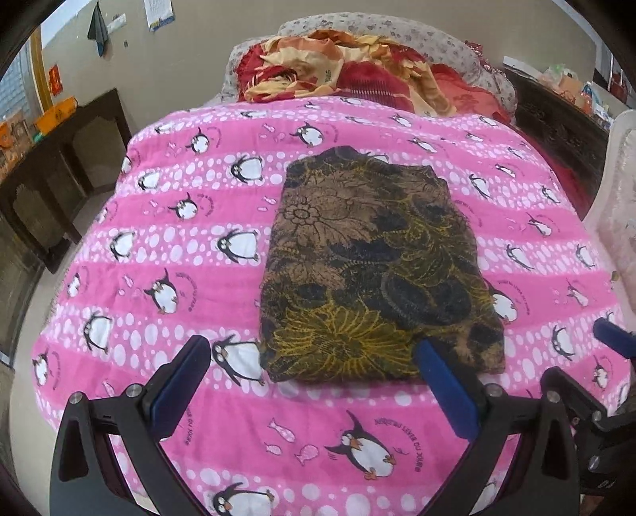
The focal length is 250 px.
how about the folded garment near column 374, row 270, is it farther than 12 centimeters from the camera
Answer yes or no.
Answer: Yes.
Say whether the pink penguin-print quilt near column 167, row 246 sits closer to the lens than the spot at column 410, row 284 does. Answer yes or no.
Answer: No.
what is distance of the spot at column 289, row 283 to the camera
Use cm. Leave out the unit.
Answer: 21.4
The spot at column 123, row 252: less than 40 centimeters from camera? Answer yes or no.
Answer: Yes.
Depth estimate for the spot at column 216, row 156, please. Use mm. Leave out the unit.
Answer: 344
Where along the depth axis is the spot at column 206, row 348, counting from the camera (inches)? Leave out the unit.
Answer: 3.9
